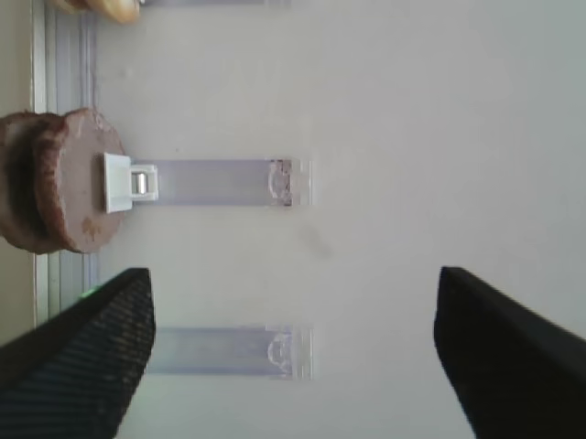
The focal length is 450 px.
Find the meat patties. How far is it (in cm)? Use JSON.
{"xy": [64, 183], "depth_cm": 25.4}
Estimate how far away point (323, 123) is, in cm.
32.9
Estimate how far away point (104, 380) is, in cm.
9.5
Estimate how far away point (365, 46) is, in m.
0.324
